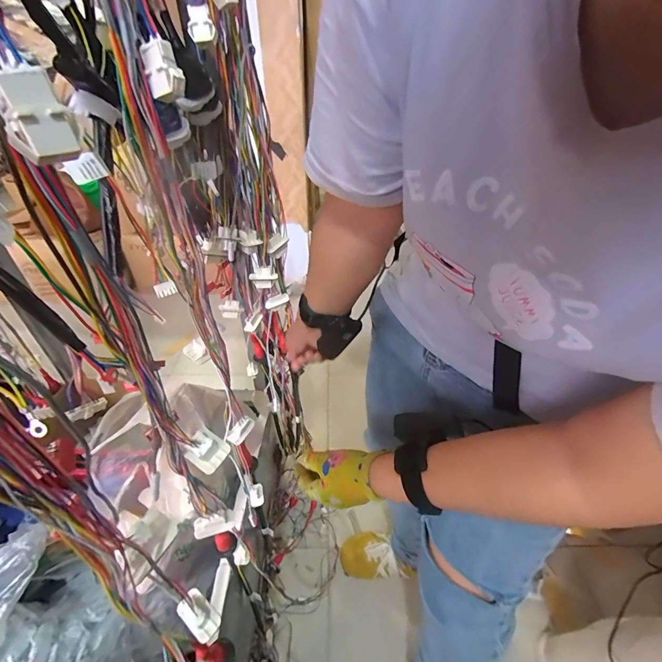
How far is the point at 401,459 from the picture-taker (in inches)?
13.72

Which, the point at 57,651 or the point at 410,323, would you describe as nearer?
the point at 410,323

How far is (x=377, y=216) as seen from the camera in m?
0.32

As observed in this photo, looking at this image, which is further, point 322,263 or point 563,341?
point 322,263

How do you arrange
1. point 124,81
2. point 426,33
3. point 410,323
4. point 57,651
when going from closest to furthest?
point 426,33 < point 124,81 < point 410,323 < point 57,651

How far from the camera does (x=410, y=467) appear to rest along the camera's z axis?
1.111ft

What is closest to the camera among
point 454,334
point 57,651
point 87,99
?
point 87,99

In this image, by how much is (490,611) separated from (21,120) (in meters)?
0.59

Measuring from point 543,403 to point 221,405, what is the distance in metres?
0.53

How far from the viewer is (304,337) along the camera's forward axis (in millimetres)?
513

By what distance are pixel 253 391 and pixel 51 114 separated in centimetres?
72.4

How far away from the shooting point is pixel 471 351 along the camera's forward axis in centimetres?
38.4

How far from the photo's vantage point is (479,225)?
0.755 ft

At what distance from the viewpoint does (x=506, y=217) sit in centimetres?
21.0

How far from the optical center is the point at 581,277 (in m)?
0.19

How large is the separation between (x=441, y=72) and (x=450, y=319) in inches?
10.10

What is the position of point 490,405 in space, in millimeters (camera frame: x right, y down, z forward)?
(177, 83, 389)

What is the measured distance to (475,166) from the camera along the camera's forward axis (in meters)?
0.20

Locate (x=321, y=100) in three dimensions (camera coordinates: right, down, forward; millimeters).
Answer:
(-7, -174, 264)

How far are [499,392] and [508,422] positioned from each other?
0.120 ft

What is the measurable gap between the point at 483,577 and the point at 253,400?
547mm

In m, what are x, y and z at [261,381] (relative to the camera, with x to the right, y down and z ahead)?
(-0.152, 0.110, 0.764)
